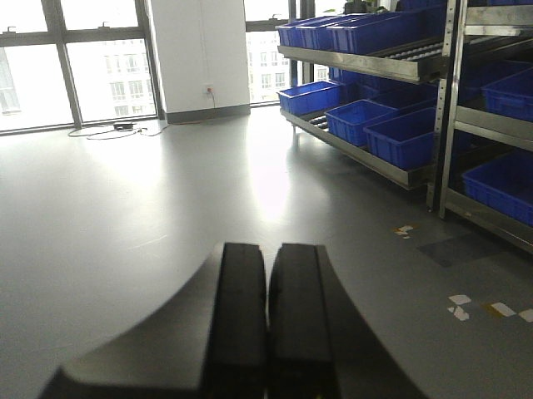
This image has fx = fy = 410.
**Question:** How far into the scene is the large blue crate at column 322, row 95, counting from the camera?
Options: 3.05 m | 8.94 m | 1.78 m | 5.23 m
**Answer:** 3.05 m

**Question:** Could you tell me how long the large blue crate at column 322, row 95 is in the real world?
Options: 0.30 m | 0.46 m
**Answer:** 0.46 m

